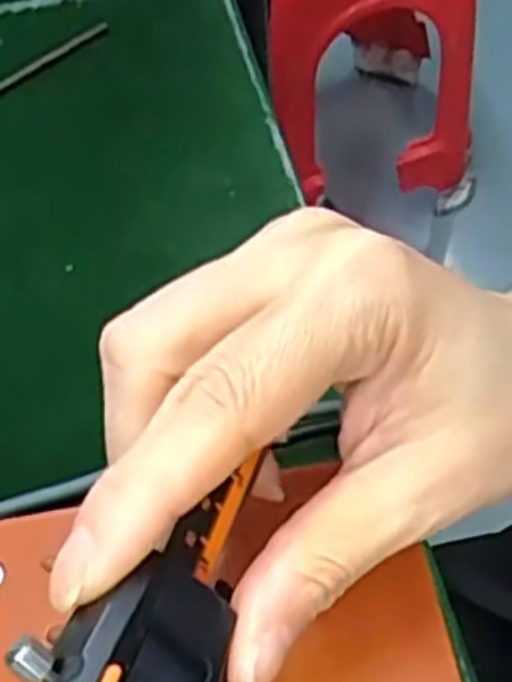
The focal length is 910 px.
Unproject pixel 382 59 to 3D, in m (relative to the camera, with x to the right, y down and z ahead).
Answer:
(0.213, -0.464, 1.606)

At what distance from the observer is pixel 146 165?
476 millimetres

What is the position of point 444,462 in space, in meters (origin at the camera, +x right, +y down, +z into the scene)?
(0.038, 0.025, 0.181)

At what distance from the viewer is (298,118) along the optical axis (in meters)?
1.286

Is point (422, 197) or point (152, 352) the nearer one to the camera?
point (152, 352)

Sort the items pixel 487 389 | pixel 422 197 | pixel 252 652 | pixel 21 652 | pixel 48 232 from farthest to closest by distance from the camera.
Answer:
1. pixel 422 197
2. pixel 48 232
3. pixel 487 389
4. pixel 252 652
5. pixel 21 652

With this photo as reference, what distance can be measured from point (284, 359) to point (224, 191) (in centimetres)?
31.6

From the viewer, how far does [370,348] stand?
170 millimetres

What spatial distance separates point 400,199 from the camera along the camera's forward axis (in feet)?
4.614

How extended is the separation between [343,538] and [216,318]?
49mm

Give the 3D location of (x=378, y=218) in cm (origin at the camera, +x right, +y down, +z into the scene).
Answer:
(18.7, -18.4, 142.9)

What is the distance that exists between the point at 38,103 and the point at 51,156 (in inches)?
1.64

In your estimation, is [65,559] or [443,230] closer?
[65,559]

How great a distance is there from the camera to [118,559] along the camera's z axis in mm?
147

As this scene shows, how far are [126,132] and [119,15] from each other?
97 mm

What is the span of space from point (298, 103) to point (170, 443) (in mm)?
1173

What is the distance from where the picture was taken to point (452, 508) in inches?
7.18

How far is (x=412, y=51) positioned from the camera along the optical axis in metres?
1.575

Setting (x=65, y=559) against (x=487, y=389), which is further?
(x=487, y=389)

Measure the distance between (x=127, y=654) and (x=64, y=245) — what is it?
332mm

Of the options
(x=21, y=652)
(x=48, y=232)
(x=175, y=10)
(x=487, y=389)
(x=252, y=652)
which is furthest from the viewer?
(x=175, y=10)

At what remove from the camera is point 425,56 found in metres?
1.574

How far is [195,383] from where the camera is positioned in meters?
0.159
